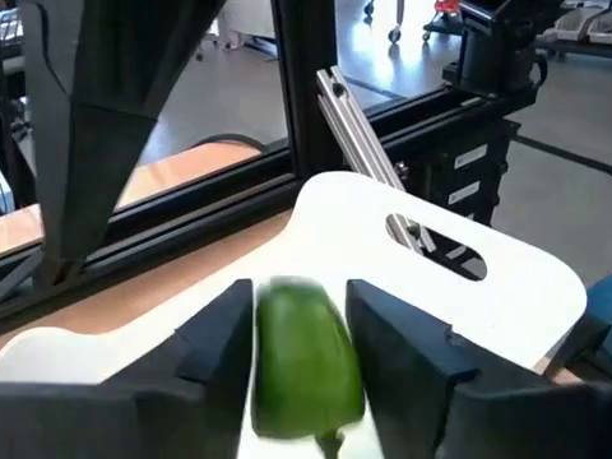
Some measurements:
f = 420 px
fingertip-to-small green pepper at pixel (297,364) lateral offset: Left: 0.3 centimeters
